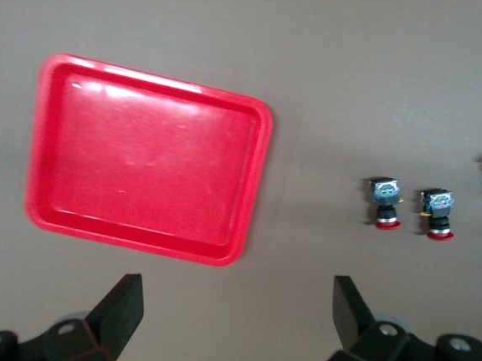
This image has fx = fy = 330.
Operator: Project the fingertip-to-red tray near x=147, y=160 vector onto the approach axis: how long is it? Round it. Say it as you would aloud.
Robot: thirty-four centimetres
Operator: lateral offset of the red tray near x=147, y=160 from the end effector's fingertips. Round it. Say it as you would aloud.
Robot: left sixteen centimetres
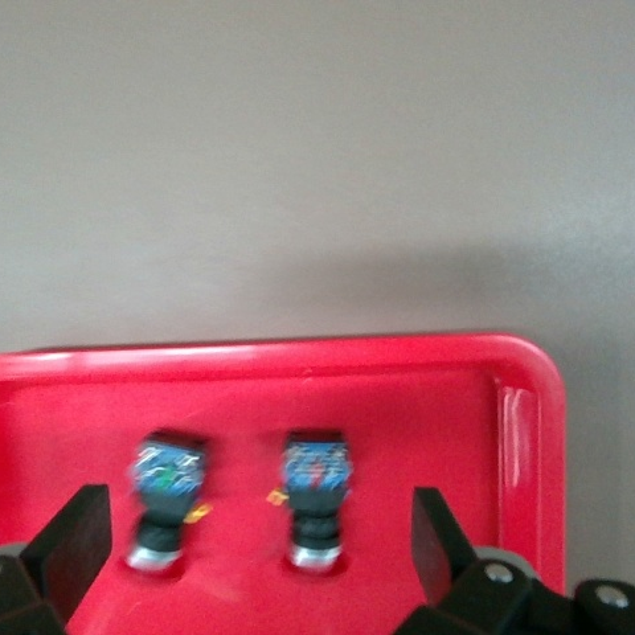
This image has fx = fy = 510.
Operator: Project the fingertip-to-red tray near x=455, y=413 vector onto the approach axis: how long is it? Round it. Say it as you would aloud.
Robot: thirteen centimetres
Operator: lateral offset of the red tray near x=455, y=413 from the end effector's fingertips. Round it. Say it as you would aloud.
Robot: right ten centimetres
